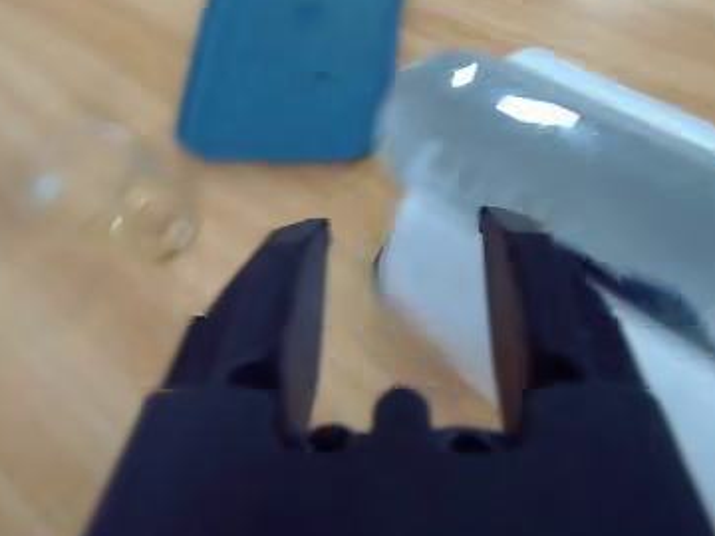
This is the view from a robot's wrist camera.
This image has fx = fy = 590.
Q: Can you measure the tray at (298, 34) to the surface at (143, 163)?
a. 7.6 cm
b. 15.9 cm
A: b
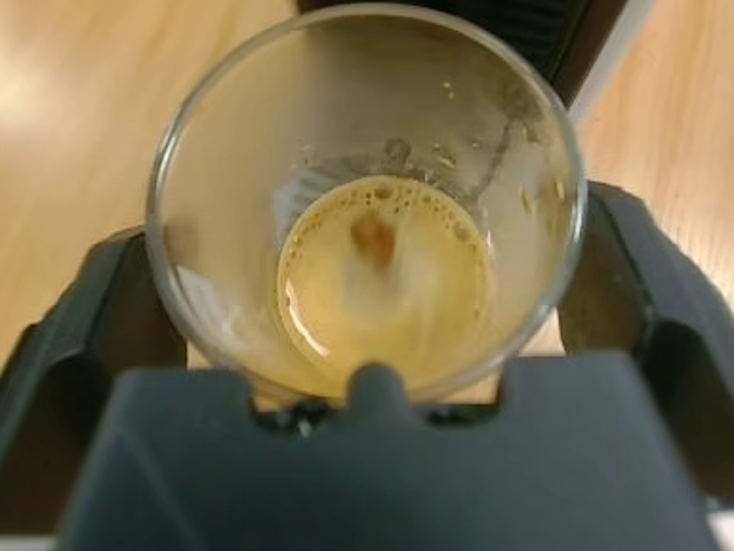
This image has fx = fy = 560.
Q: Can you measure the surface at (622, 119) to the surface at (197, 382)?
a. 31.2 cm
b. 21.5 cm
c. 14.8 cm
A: b
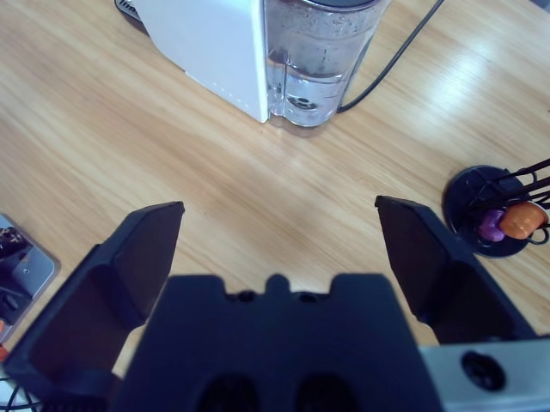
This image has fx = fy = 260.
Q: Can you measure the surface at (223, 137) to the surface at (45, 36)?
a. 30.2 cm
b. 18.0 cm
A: a
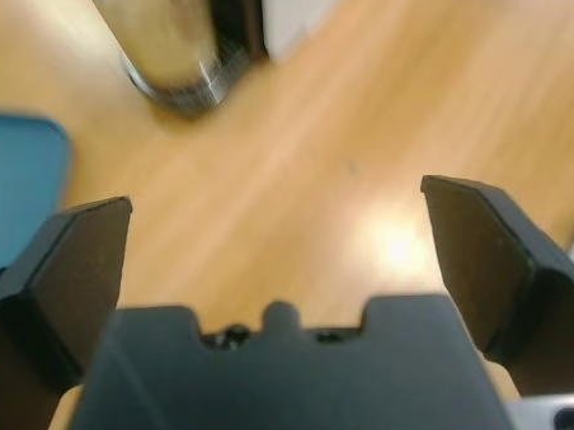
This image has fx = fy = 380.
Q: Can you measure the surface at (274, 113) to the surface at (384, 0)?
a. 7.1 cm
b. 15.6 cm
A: b
